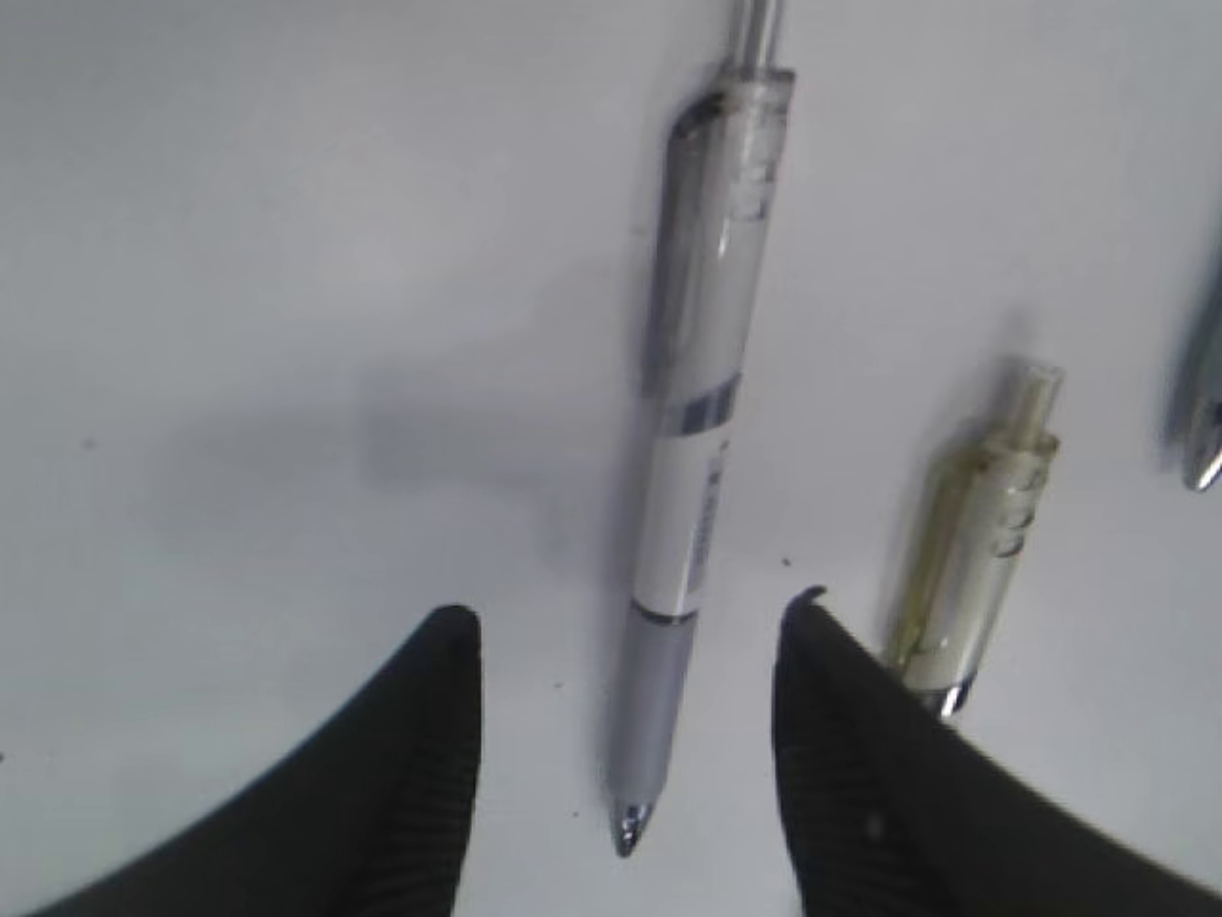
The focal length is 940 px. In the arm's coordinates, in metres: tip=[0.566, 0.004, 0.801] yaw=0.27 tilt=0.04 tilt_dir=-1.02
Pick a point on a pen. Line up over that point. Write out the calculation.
Pen: at (728, 138)
Where the gripper would land: (624, 537)
Gap right in the picture ≈ 0.013 m
Gap up in the picture ≈ 0.063 m
Picture right, in the arm's axes = (cos(yaw), sin(yaw)) = (cos(0.27), sin(0.27)) = (0.964, 0.267)
Picture up, in the arm's axes = (-sin(yaw), cos(yaw)) = (-0.267, 0.964)
Move = gap right * picture right + gap up * picture up = 0.013 * (0.964, 0.267) + 0.063 * (-0.267, 0.964) = (-0.004, 0.064) m
Goal = tip + move = (0.566, 0.004) + (-0.004, 0.064) = (0.562, 0.068) m
Distance to move = sqrt((-0.004)^2 + 0.064^2) = 0.064 m
Lined up to begin with (within 0.02 m)? 0.064 >= 0.02, so no
